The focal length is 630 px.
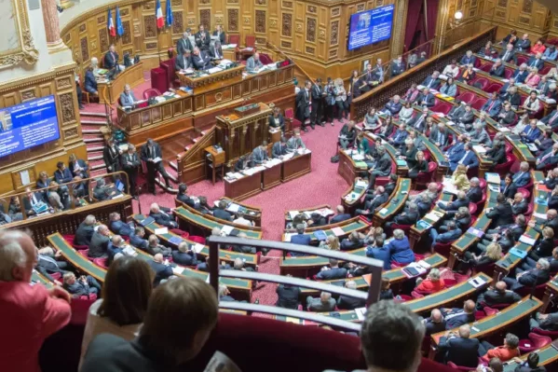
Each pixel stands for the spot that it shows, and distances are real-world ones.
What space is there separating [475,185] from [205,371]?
428 inches

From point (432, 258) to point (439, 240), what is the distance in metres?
0.62

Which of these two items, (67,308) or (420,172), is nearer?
(67,308)

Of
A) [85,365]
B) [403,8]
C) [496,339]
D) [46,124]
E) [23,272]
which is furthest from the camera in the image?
[403,8]

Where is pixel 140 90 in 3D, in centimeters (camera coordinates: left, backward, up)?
(390, -1724, 267)

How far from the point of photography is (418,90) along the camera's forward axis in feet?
57.2

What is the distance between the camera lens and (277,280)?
3161mm

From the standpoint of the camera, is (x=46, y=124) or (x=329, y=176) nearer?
(x=46, y=124)

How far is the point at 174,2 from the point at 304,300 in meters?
11.6

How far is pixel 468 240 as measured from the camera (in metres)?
10.9

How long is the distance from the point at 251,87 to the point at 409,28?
21.3 feet

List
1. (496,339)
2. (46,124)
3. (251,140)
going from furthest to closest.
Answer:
(251,140) → (46,124) → (496,339)

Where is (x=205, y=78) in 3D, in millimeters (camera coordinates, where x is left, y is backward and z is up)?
(1827, -15353, 2655)

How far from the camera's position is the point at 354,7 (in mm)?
17995

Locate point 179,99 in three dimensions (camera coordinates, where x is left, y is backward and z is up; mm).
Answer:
(2395, -14824, 2080)

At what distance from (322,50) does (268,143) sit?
4241mm

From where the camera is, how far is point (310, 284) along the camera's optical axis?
9.53ft

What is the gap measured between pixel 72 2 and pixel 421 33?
1101cm

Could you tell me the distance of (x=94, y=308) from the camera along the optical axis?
111 inches

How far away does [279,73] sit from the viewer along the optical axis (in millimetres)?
16915

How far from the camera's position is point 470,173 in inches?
545

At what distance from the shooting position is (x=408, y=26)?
20.1m

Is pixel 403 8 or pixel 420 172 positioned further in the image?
pixel 403 8
